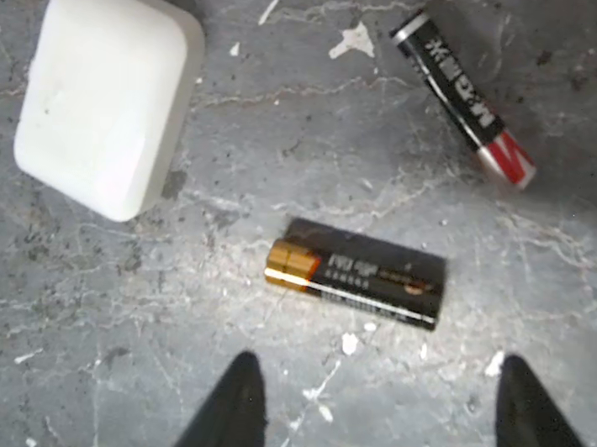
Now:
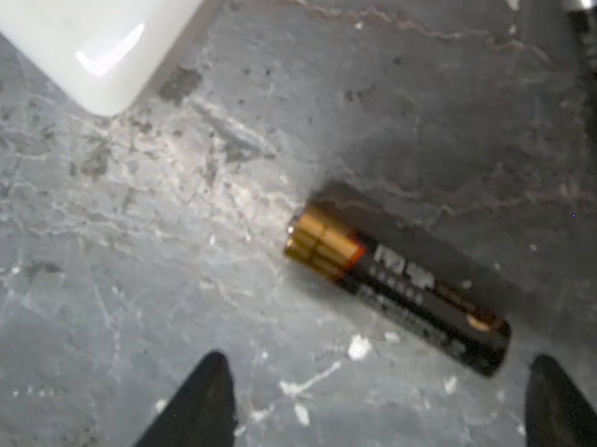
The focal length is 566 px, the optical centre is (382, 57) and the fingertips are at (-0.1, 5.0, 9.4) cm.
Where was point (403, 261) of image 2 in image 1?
[351, 261]
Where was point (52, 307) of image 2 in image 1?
[129, 383]
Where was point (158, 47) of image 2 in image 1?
[148, 162]
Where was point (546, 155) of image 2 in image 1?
[428, 151]
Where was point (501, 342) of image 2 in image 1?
[433, 299]
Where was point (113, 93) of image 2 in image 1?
[129, 204]
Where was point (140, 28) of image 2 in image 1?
[136, 153]
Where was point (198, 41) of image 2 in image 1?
[177, 149]
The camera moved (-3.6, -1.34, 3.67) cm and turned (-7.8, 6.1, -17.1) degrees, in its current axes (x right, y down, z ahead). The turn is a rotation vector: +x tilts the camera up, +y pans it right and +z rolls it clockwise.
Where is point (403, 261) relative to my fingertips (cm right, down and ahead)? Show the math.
In image 1: (351, 261)
Lens distortion: small
With the camera's turn undone = (351, 261) rotated by (7.8, -6.1, 17.1) degrees = (247, 155)
Disparity in x = 247 - 403 = -156 px
Pixels from centre = 247 - 382 = -135 px
Depth = (focal length * move right - pixels from centre * move ahead) / disparity = (566 * (-3.6) - (-135) * 3.67) / (-156) = (-2037.6 - (-495.45)) / (-156) = -1542.15 / (-156) = 9.9 cm
Right of the camera ~ 0.4 cm
Down from the camera ~ 3.3 cm
From the fingertips = (right, down, depth) - fingertips = (0.4, 3.3, 9.9) - (-0.1, 5.0, 9.4) = (0.5, -1.7, 0.5) cm
Between the fingers? maybe
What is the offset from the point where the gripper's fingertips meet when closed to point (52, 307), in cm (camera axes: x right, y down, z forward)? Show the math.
In image 1: (129, 383)
Lens distortion: small, but non-square pixels can throw off triangulation
Depth ~ 12.4 cm
Right of the camera ~ -7.2 cm
Down from the camera ~ 5.1 cm
From the fingertips = (right, down, depth) - fingertips = (-7.2, 5.1, 12.4) - (-0.1, 5.0, 9.4) = (-7.1, 0.1, 3.0) cm
Between the fingers? no
